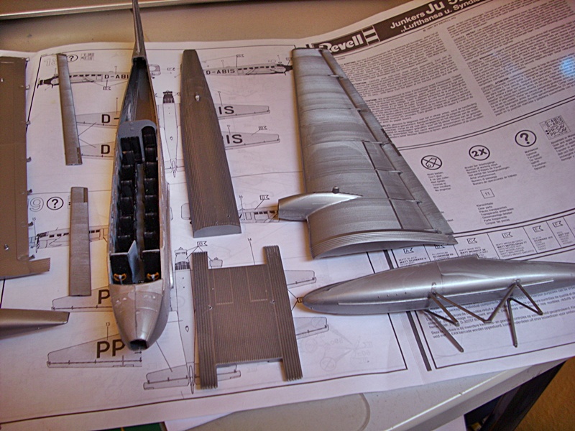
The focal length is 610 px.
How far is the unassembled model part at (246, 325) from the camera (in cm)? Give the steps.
Edges: (201, 252), (214, 388)
Actual span ≈ 6.7 cm
Span in the image = √((214 - 201)² + (388 - 252)²) = 137 px
Distance from the camera = focal length × actual span / span in the image = 610 × 6.7 / 137 = 29.8 cm
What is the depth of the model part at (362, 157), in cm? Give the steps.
Edges: (293, 49), (429, 245)
Actual span ≈ 15.4 cm
Span in the image = √((429 - 293)² + (245 - 49)²) = 239 px
Distance from the camera = focal length × actual span / span in the image = 610 × 15.4 / 239 = 39.3 cm
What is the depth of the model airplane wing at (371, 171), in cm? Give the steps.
Edges: (292, 49), (428, 245)
Actual span ≈ 15.3 cm
Span in the image = √((428 - 292)² + (245 - 49)²) = 239 px
Distance from the camera = focal length × actual span / span in the image = 610 × 15.3 / 239 = 39.1 cm
